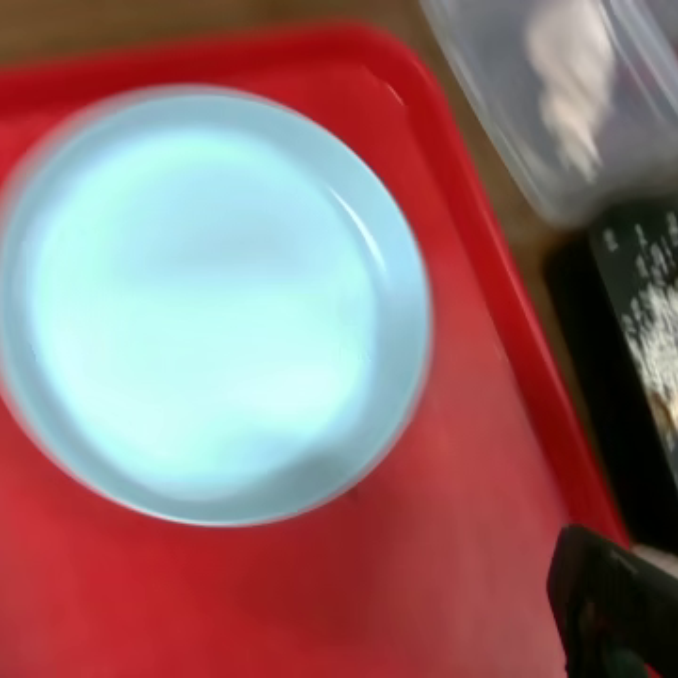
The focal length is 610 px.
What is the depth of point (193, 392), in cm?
26.0
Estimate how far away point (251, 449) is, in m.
0.260
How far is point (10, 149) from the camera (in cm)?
26.3
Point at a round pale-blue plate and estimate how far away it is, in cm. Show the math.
Location: (211, 300)
Opposite edges: (204, 89), (204, 524)
Size in the image = 524 - 89 = 435 px
Physical size: about 19.0 cm
Distance = focal length * physical size / size in the image = 610 * 19.0 / 435 = 26.6 cm
